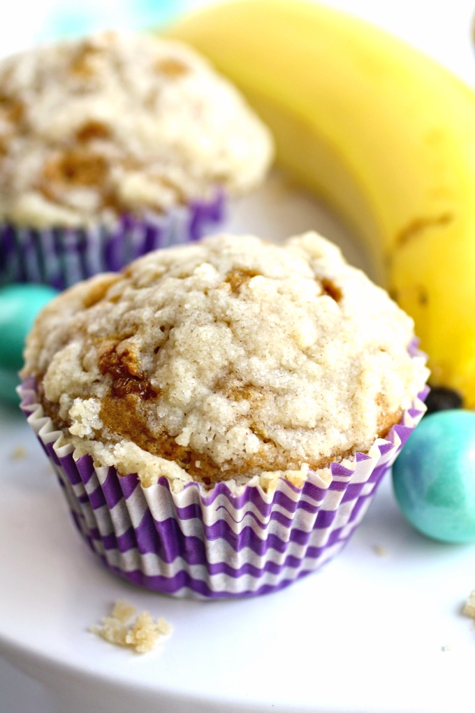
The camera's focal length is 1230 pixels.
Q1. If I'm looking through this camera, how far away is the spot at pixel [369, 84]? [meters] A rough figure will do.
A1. 0.32 meters, roughly.

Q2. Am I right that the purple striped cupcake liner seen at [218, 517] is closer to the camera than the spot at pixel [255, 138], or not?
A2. Yes.

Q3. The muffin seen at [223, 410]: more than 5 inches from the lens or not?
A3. Yes.

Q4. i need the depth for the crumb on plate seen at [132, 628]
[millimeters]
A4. It's about 216 millimeters away.

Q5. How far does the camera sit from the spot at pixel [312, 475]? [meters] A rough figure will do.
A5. It's about 0.20 meters away.

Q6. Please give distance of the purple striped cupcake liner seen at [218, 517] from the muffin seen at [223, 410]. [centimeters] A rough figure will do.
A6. Somewhere around 2 centimeters.

